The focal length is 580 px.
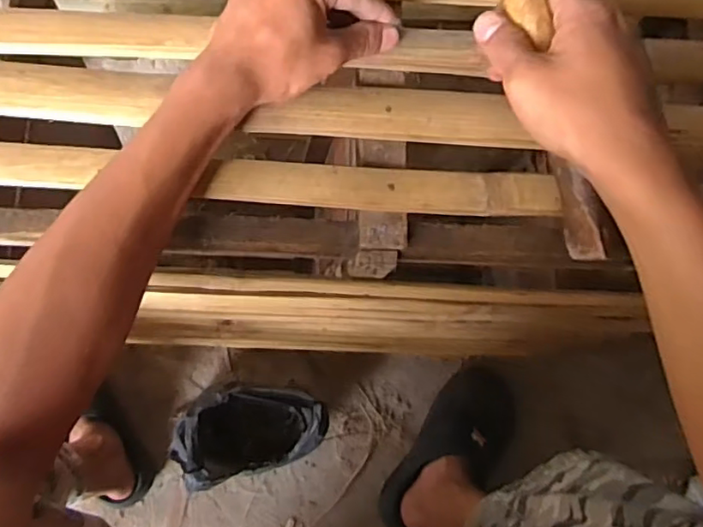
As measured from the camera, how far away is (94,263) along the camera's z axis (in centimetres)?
29.2

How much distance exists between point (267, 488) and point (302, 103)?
670 millimetres

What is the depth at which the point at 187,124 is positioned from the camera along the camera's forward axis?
0.321 meters

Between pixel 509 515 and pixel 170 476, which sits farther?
pixel 170 476

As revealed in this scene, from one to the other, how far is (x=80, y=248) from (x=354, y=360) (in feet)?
2.282

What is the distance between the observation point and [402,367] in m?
0.970

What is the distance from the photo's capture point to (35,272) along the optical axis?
11.08 inches

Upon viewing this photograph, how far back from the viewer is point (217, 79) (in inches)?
12.86

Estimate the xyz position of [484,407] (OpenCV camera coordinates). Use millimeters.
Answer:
(187, 212, 902)

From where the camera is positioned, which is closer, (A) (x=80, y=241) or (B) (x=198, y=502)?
(A) (x=80, y=241)

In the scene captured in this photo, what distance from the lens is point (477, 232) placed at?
16.63 inches

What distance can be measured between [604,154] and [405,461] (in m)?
0.676

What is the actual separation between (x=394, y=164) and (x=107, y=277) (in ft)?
0.685

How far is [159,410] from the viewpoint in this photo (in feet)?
2.848

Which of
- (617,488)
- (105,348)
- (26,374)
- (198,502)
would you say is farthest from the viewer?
(198,502)

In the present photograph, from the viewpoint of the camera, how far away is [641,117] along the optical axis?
12.88 inches

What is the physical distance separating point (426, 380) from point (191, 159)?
72.0 cm

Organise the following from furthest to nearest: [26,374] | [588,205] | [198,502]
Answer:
[198,502], [588,205], [26,374]

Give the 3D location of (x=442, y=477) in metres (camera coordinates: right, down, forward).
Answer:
(0.120, 0.299, 0.844)

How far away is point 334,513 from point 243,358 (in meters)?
0.275

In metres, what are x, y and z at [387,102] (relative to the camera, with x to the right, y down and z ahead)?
(0.022, -0.109, 0.409)

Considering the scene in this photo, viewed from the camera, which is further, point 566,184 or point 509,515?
point 509,515

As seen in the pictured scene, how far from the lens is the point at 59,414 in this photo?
0.938ft
